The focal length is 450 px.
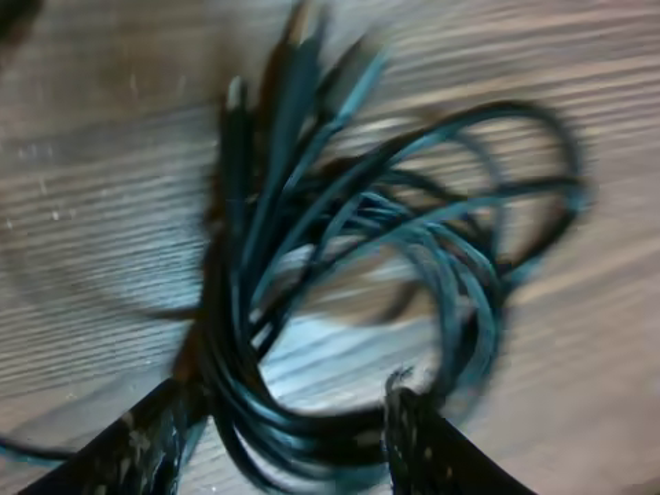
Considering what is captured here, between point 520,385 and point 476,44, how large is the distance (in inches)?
6.15

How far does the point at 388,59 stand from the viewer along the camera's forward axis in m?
0.132

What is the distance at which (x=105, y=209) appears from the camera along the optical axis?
0.431 feet

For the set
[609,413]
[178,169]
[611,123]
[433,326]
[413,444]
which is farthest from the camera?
[609,413]

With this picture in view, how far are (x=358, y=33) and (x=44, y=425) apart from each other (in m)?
0.181

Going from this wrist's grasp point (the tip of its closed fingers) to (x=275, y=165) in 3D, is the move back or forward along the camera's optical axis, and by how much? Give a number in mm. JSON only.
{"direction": "forward", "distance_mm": 40}

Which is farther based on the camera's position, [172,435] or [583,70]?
[583,70]

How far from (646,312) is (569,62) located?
12.9 cm

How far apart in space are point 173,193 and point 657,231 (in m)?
0.189

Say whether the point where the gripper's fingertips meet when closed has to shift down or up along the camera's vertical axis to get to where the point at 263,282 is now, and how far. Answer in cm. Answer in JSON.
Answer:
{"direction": "up", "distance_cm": 2.2}

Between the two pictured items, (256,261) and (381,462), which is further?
(381,462)

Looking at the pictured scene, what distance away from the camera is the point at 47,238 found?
131 millimetres

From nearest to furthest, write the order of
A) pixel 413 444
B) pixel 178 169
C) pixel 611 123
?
pixel 413 444 → pixel 178 169 → pixel 611 123

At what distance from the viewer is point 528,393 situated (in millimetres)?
221

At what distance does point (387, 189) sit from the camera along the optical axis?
151mm

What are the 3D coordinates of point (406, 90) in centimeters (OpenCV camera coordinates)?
(2.3, -4.8, 13.7)

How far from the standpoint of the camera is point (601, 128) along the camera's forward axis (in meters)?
0.161

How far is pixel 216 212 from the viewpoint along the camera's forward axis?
14.1 centimetres

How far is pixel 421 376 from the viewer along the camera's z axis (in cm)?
19.9

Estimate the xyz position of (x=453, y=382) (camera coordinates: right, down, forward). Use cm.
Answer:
(5.4, 6.0, 20.4)

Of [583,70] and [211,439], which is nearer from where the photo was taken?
[583,70]

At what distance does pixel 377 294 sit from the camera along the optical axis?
17.2 centimetres

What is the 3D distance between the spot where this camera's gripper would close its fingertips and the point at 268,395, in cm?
7.3

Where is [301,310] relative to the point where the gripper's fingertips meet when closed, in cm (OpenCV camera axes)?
(-0.2, -1.1, 7.2)

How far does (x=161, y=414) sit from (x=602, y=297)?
7.63 inches

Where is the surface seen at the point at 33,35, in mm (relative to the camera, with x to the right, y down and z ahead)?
(-75, -54, 106)

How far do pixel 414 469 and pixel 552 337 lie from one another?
153mm
